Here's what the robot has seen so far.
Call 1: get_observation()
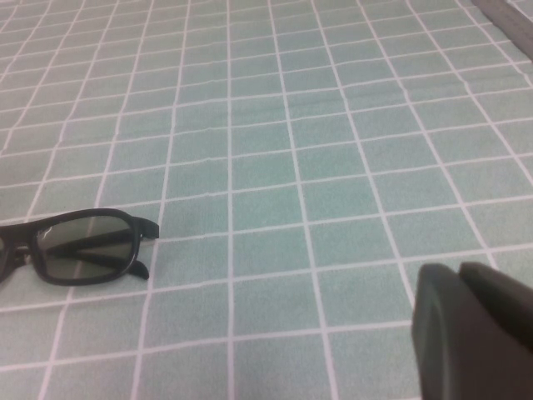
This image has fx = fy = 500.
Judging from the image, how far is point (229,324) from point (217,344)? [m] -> 0.014 m
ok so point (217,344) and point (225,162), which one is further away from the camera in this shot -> point (225,162)
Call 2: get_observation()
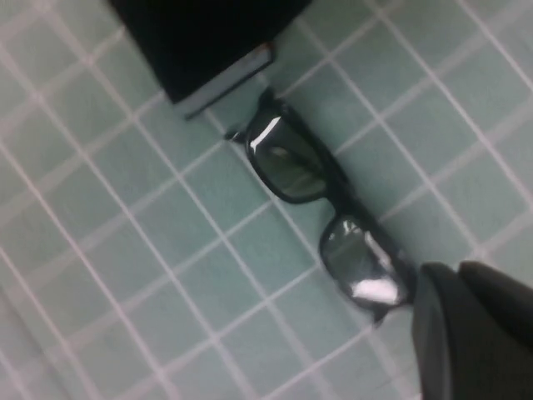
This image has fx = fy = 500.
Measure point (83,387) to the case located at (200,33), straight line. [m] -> 0.236 m
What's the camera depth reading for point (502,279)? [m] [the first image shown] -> 0.104 m
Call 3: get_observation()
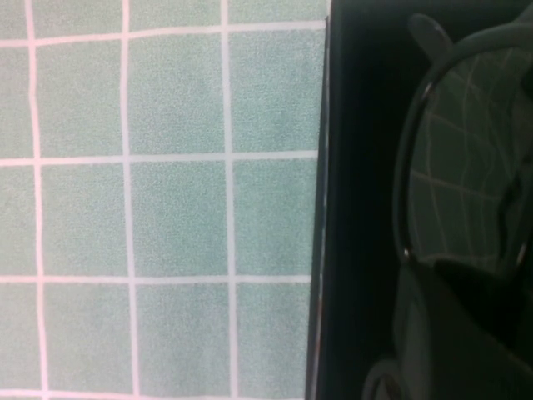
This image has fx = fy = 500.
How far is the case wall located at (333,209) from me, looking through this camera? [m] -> 0.202 m
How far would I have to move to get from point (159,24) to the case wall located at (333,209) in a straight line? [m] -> 0.109 m
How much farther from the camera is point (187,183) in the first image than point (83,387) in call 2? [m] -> 0.053 m
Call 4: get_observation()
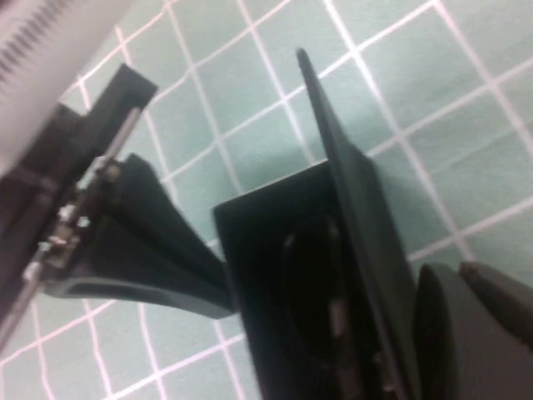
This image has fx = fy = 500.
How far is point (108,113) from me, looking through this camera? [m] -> 0.195 m
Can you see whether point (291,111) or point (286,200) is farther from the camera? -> point (291,111)
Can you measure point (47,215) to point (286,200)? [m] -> 0.092 m
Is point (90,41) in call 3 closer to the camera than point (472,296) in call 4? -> no
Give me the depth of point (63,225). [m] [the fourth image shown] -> 0.185 m
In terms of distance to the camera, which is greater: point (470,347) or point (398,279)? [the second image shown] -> point (398,279)
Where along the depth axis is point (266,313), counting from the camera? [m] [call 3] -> 0.218 m
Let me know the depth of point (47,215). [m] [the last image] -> 0.181 m
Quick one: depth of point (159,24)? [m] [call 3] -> 0.220 m
